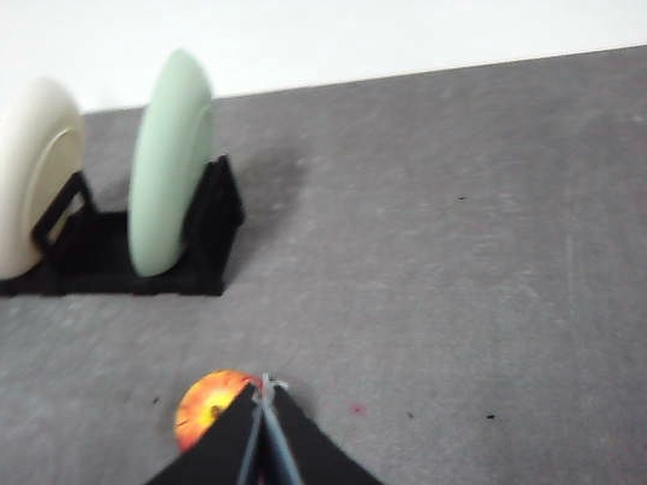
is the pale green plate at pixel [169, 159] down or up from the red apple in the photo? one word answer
up

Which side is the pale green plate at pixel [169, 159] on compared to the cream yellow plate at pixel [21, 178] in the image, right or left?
right

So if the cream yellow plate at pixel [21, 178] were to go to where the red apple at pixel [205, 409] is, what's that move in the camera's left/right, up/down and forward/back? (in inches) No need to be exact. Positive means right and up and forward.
6, -7, -4

